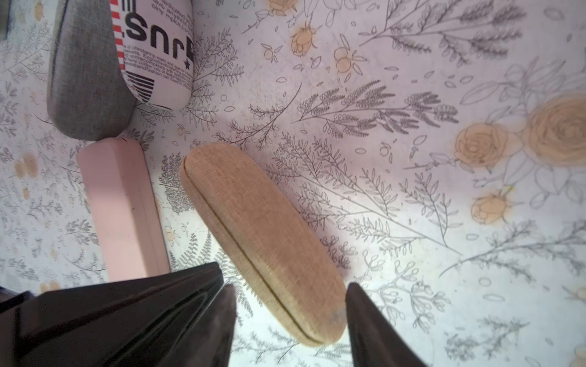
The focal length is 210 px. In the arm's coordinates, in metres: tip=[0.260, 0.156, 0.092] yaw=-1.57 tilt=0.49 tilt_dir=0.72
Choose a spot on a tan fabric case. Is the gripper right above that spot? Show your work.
Tan fabric case: pixel (279, 256)
Where the gripper would land: (316, 249)
Error right in the picture ≈ -0.018 m
Error up in the picture ≈ 0.003 m
Picture right, in the arm's axes = (cos(yaw), sin(yaw)) = (cos(-1.57), sin(-1.57)) = (0.001, -1.000)
Picture up, in the arm's axes = (-sin(yaw), cos(yaw)) = (1.000, 0.001)
Move = error right * picture right + error up * picture up = -0.018 * (0.001, -1.000) + 0.003 * (1.000, 0.001) = (0.003, 0.018) m
Target = tip + move = (0.260, 0.156) + (0.003, 0.018) = (0.263, 0.174) m
Distance to move = sqrt(0.003^2 + 0.018^2) = 0.018 m
Lined up (within 0.02 m)? 0.018 < 0.02, so yes
